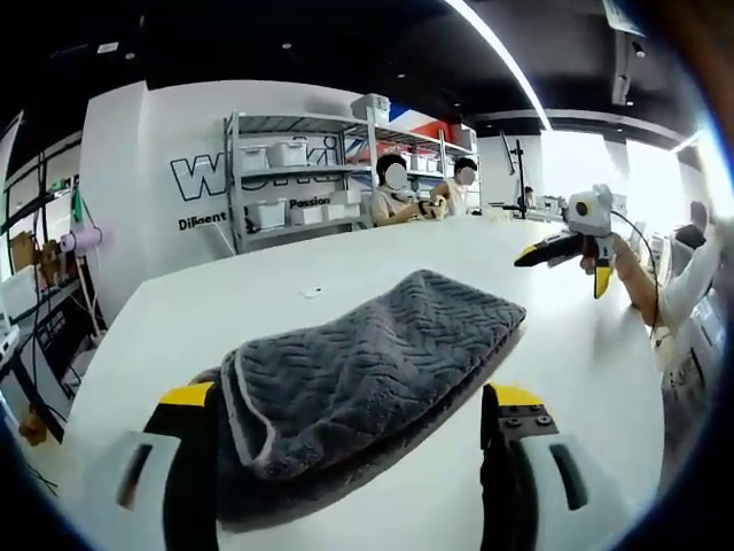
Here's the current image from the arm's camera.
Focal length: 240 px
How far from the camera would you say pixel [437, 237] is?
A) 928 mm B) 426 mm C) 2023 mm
A)
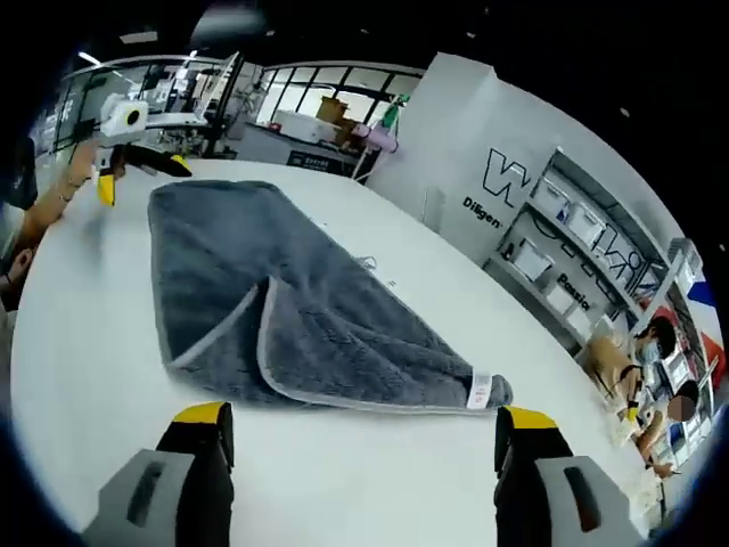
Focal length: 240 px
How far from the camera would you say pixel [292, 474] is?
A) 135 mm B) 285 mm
A)
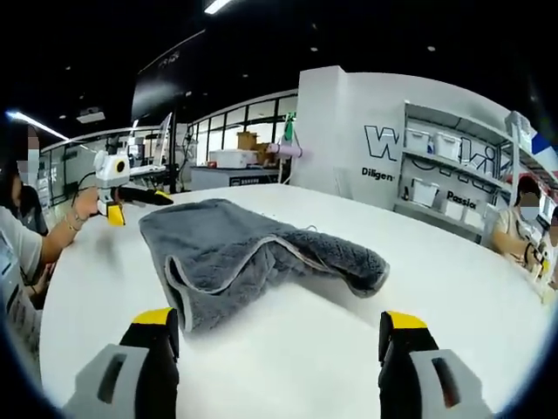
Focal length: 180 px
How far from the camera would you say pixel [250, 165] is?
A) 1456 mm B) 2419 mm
B)
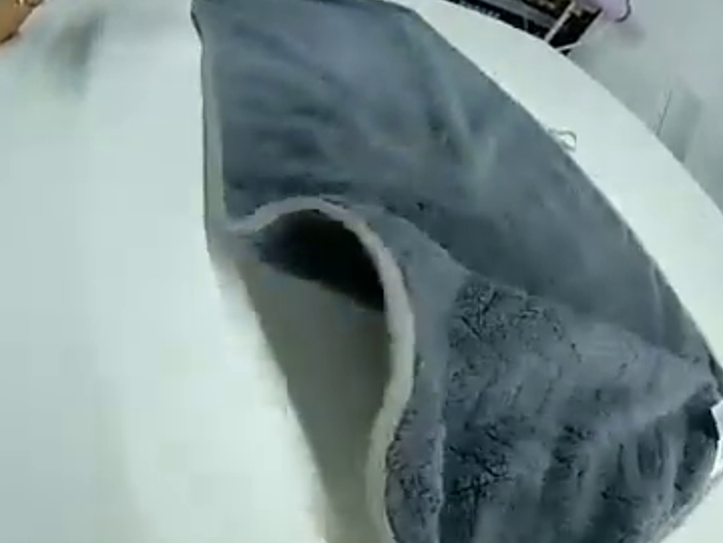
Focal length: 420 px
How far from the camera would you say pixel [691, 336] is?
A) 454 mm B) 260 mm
B)
